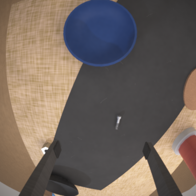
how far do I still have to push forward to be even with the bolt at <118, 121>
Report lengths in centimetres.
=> about 8.5 cm
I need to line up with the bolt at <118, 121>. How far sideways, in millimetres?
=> right 28 mm
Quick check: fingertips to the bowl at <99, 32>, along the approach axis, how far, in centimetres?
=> about 8.4 cm
